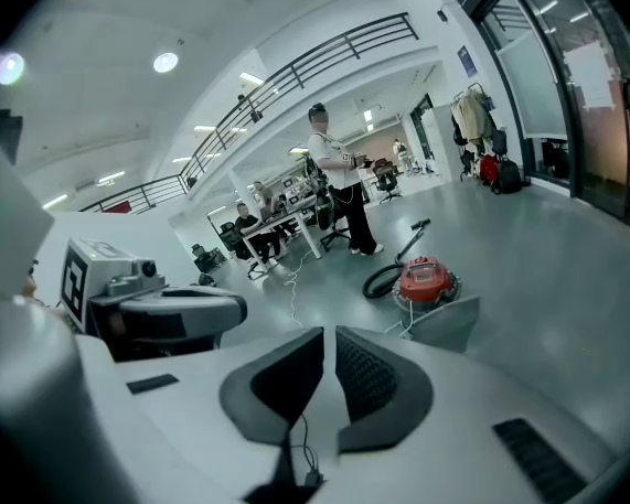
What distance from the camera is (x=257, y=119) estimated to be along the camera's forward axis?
328.1cm

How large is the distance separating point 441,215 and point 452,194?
0.88m

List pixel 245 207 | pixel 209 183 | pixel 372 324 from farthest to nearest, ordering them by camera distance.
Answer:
pixel 209 183 → pixel 245 207 → pixel 372 324

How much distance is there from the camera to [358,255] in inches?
78.03

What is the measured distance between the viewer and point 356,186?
5.139 feet

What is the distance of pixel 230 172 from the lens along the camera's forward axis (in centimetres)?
411.4

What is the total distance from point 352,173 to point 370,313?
127.8cm

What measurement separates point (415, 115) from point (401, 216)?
242.65 inches

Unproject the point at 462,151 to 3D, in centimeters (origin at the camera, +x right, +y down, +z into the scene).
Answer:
(297.8, -204.4, 232.1)

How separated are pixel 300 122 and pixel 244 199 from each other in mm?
2418

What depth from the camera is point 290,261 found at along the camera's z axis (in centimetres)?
282.8

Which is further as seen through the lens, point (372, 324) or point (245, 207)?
point (245, 207)

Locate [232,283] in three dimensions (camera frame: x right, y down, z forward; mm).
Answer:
(-1701, 660, 3246)

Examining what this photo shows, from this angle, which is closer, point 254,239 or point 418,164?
point 254,239

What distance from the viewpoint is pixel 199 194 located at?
16.320ft

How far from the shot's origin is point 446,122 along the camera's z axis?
2.29 meters

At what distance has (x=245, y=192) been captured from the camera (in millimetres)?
4264

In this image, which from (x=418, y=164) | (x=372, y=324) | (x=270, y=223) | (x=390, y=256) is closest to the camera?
(x=372, y=324)

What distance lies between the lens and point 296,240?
12.629ft

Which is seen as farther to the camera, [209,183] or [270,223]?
[209,183]

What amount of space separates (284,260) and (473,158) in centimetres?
392.5

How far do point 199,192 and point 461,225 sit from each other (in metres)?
6.79

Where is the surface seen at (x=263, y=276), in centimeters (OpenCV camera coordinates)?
(-89.6, 42.0, 282.4)
